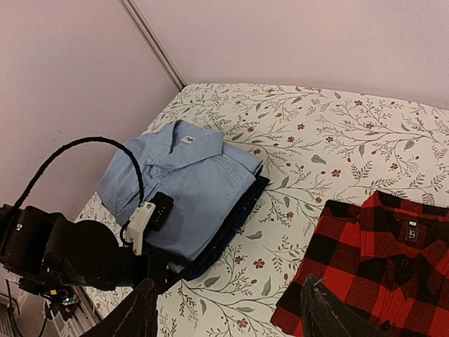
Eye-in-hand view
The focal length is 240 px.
### how much sideways and how much vertical for the gripper to target the red-and-black checked flannel shirt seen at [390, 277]
(Unit: m) Positive means right and up.
(+0.201, -0.130)

### What's the along-axis gap between the gripper tips and the red-and-black checked flannel shirt (m)?
0.082

